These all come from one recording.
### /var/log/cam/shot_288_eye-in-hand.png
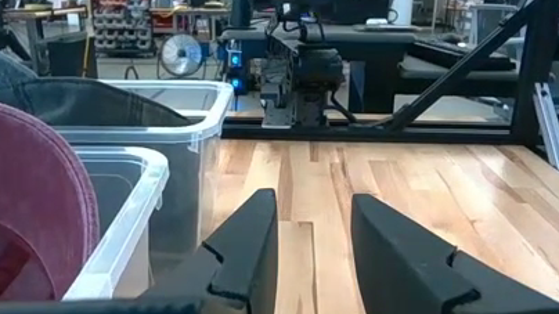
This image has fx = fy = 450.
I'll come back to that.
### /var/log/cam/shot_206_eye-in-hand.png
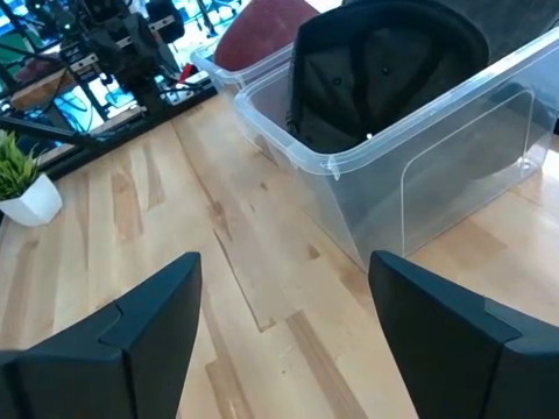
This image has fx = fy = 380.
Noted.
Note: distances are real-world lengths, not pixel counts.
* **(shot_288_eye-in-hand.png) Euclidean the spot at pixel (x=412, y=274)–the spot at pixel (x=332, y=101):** 72.7cm
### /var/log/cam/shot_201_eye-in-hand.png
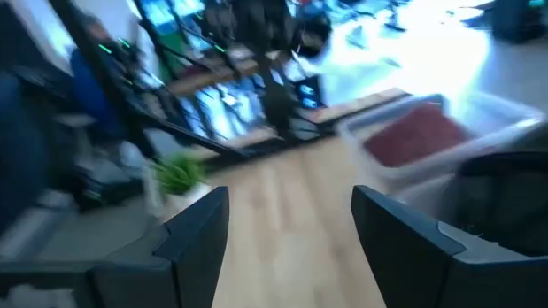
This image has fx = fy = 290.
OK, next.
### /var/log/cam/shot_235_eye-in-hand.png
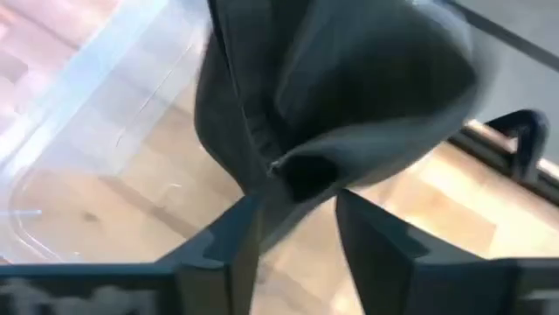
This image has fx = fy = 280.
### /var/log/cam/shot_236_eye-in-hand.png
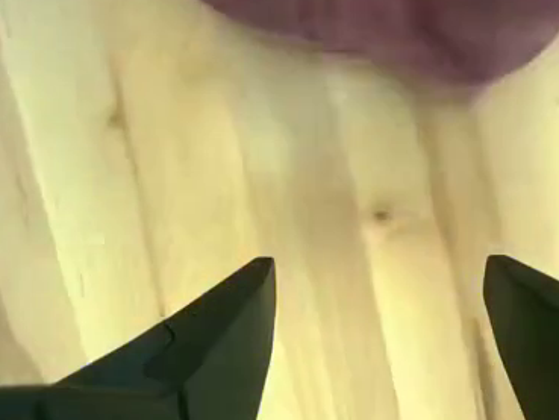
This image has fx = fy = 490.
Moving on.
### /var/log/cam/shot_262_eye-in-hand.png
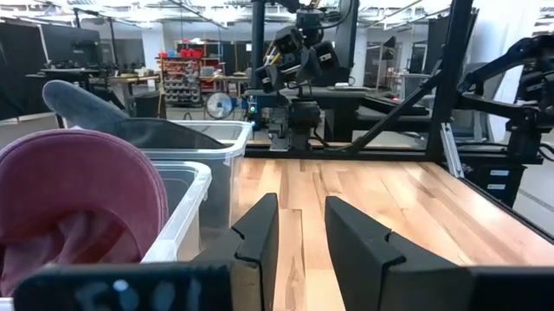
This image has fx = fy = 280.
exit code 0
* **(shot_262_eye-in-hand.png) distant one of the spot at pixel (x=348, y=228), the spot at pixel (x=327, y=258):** The spot at pixel (x=327, y=258)
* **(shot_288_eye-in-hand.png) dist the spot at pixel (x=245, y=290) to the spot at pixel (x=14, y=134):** 20.7cm
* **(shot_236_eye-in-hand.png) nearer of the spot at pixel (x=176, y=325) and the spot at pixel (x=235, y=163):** The spot at pixel (x=176, y=325)
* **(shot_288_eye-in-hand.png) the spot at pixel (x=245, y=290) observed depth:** 6.2cm
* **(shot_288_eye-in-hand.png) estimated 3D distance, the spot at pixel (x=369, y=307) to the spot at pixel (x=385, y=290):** 1.1cm
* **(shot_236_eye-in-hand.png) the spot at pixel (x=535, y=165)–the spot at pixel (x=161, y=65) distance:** 16.3cm
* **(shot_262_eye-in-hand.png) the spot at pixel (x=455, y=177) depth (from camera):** 66.0cm
